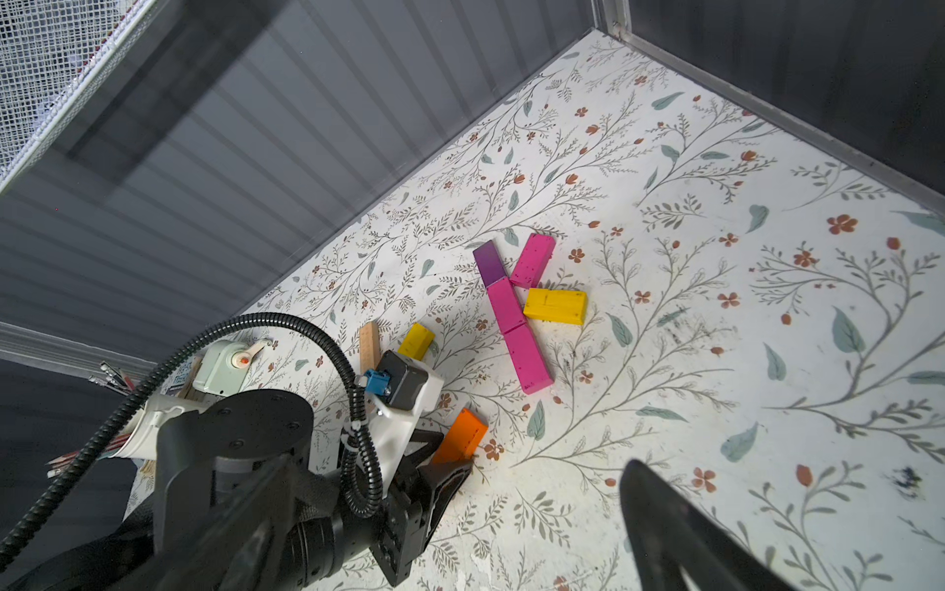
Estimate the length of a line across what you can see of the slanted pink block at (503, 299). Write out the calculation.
Actual span ≈ 5.8 cm
Edge pixels: (497, 281), (514, 328)
Apparent span = √((514 - 497)² + (328 - 281)²) = 50 px
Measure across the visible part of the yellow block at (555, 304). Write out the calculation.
Actual span ≈ 6.0 cm
Edge pixels: (527, 301), (586, 308)
Apparent span = √((586 - 527)² + (308 - 301)²) = 59 px
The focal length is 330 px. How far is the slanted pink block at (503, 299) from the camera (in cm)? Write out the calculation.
Depth = focal length × actual span / apparent span = 330 × 5.8 / 50 = 38.3 cm
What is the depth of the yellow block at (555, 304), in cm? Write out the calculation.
Depth = focal length × actual span / apparent span = 330 × 6.0 / 59 = 33.6 cm
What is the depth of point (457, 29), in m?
0.488
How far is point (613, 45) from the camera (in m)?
0.478
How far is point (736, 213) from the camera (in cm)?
30.0
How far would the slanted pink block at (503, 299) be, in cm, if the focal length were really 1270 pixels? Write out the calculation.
Depth = focal length × actual span / apparent span = 1270 × 5.8 / 50 = 147.3 cm
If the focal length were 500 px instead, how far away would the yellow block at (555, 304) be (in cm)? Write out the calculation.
Depth = focal length × actual span / apparent span = 500 × 6.0 / 59 = 50.8 cm
